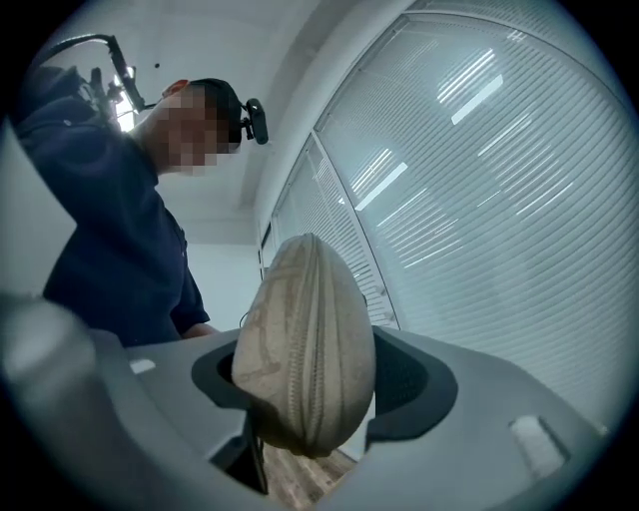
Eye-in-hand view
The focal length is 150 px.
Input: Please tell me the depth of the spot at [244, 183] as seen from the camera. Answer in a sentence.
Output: From the viewpoint of this photo, the spot at [244, 183] is 234.6 centimetres away.
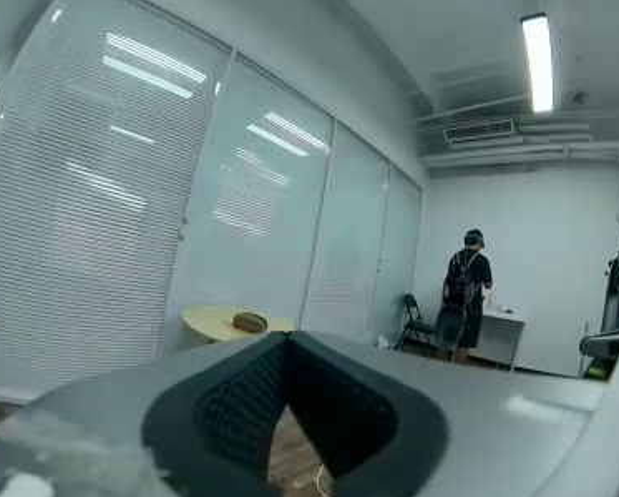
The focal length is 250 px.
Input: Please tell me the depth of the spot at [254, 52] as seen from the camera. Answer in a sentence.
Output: From the viewpoint of this photo, the spot at [254, 52] is 146.8 centimetres away.
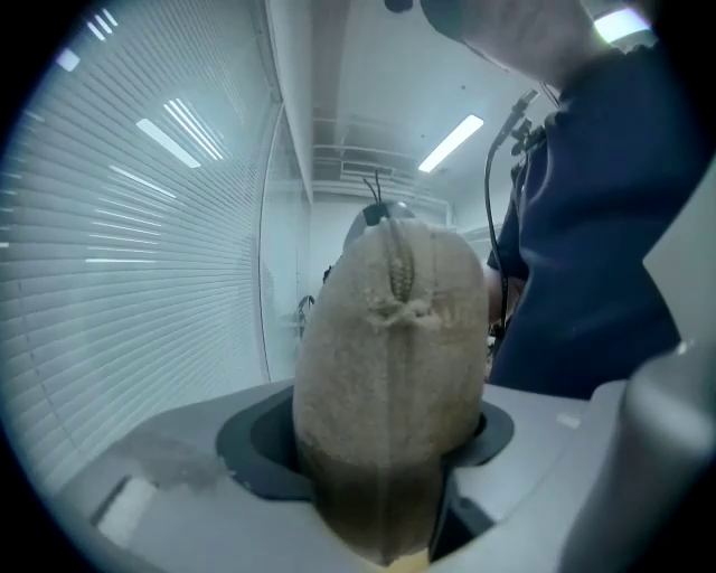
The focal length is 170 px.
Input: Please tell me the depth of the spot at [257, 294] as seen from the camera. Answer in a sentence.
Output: From the viewpoint of this photo, the spot at [257, 294] is 89.5 centimetres away.
